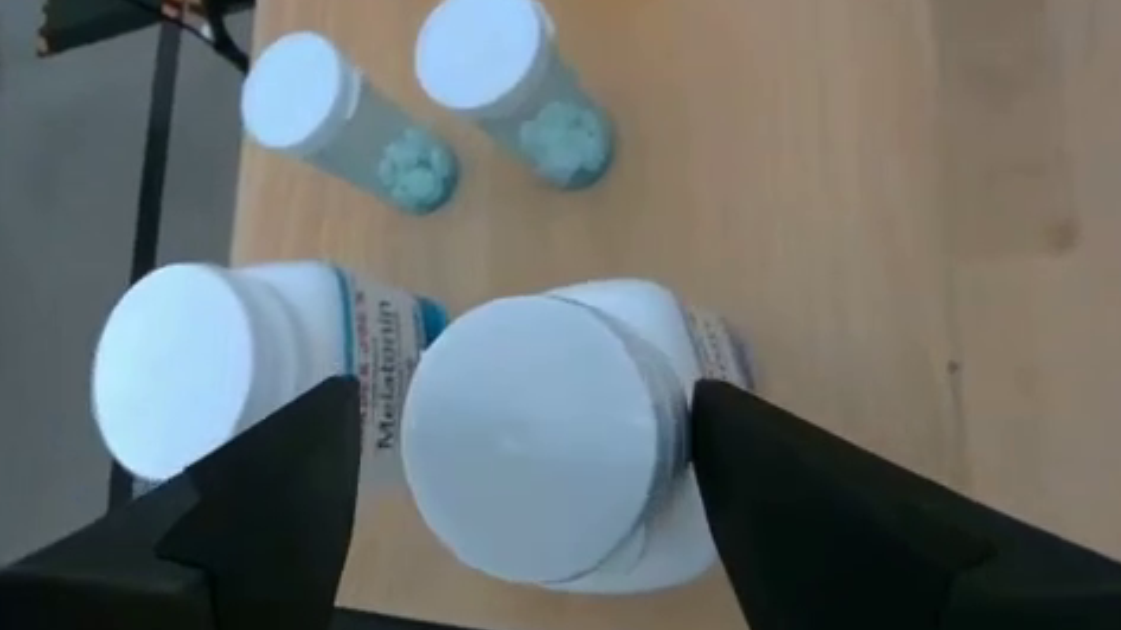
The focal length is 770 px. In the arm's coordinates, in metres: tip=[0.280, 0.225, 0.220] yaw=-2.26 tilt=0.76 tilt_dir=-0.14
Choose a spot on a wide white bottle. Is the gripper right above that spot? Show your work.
Wide white bottle: at (539, 432)
Where the gripper would land: (532, 418)
Error right in the image ≈ 0.004 m
Error up in the image ≈ -0.003 m
Image right, in the arm's axes = (cos(yaw), sin(yaw)) = (cos(-2.26), sin(-2.26)) = (-0.636, -0.772)
Image up, in the arm's axes = (-sin(yaw), cos(yaw)) = (0.772, -0.636)
Move = error right × image right + error up × image up = 0.004 × (-0.636, -0.772) + (-0.003) × (0.772, -0.636) = (-0.005, -0.001) m
Target = tip + move = (0.280, 0.225) + (-0.005, -0.001) = (0.275, 0.224) m
Distance to move = √((-0.005)² + (-0.001)²) = 0.005 m
Lined up (within 0.02 m)? 0.005 < 0.02, so yes
